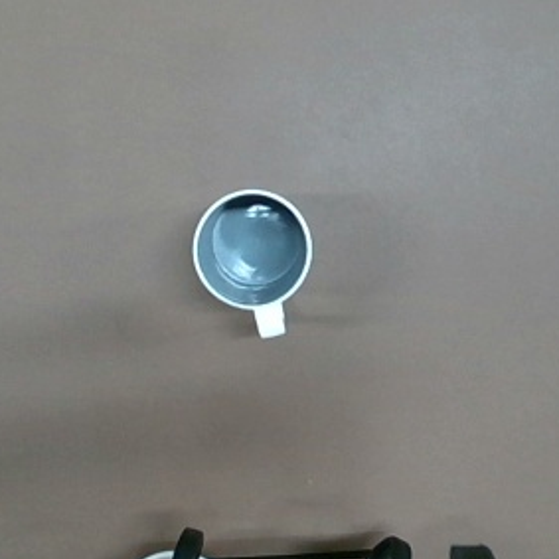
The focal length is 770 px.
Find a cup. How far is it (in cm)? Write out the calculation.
Location: (251, 245)
Endpoints: (221, 299), (298, 211)
Size in pixels = √((298 − 221)² + (299 − 211)²) = 117 px
Physical size ≈ 8.8 cm
Distance = focal length × physical size / size in pixels = 770 × 8.8 / 117 = 57.9 cm
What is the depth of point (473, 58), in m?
0.596
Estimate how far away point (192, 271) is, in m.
0.622
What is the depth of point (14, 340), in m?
0.631
